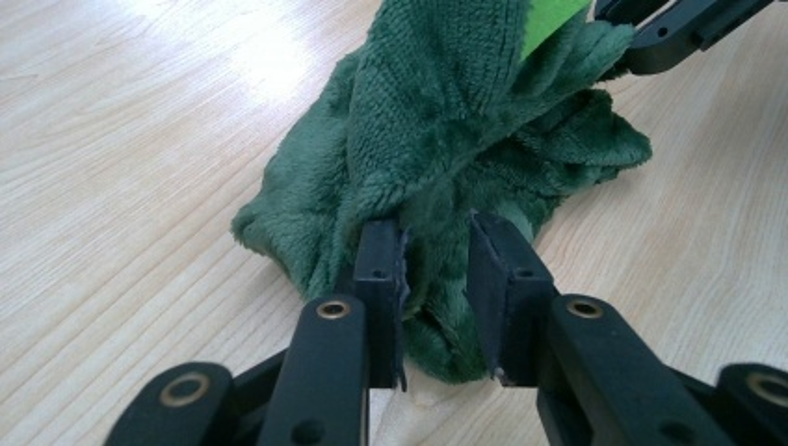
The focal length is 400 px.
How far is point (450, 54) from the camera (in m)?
0.099
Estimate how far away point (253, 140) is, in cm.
20.9
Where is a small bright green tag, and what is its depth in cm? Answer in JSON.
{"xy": [539, 28], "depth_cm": 10.8}
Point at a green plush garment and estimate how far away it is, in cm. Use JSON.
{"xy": [450, 127], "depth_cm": 9.7}
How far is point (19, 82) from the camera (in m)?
0.233
